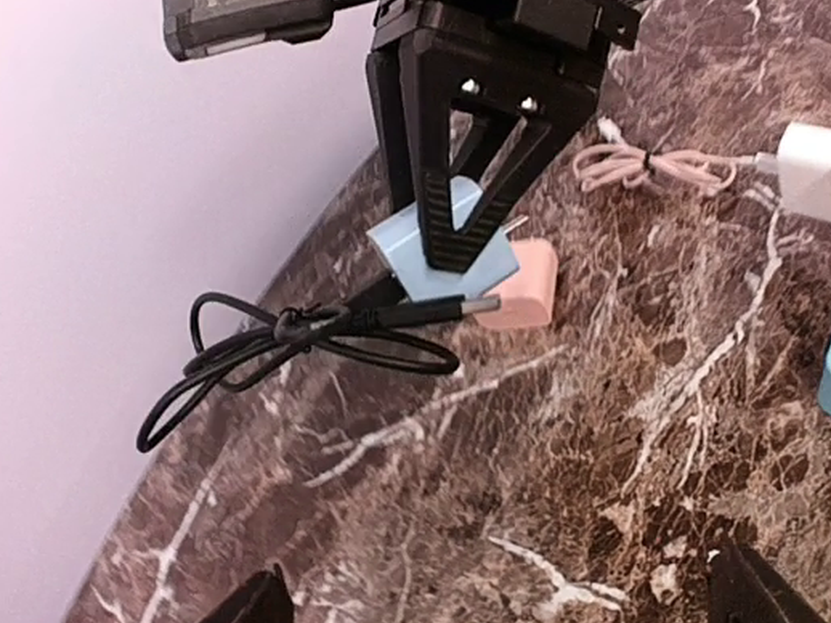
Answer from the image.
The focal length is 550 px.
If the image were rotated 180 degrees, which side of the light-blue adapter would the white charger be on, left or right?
left
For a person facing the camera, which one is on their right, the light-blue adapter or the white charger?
the light-blue adapter
